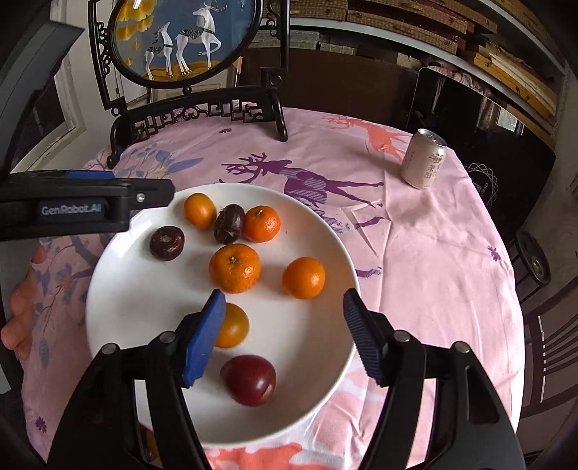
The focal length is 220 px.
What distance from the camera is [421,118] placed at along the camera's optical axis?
2.471 feet

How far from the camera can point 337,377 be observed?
12.9cm

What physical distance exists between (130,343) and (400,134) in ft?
2.064

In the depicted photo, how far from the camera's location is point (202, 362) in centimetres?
7.5

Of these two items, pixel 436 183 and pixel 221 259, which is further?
pixel 436 183

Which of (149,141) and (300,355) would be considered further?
(149,141)

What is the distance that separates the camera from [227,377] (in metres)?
0.124

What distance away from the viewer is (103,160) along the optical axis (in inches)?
14.51

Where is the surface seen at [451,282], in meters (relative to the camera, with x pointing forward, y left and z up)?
(0.205, -0.195, -0.055)

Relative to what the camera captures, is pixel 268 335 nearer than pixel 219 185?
Yes

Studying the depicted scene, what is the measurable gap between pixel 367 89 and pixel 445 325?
1000 mm

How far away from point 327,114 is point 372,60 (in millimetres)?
573

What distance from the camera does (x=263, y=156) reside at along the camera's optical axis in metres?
0.346

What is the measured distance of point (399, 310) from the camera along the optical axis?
0.621 ft

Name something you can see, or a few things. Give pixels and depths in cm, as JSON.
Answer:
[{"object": "red plum", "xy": [249, 379], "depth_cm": 11.9}, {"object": "orange", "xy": [233, 325], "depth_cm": 15.2}, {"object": "white plate", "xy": [144, 289], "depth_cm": 19.0}, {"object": "pale drink can", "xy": [422, 161], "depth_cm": 28.2}]

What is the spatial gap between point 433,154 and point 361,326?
0.307 m

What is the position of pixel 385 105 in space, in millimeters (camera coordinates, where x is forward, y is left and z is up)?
(816, -458, 598)

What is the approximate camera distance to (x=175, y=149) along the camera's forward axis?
365mm
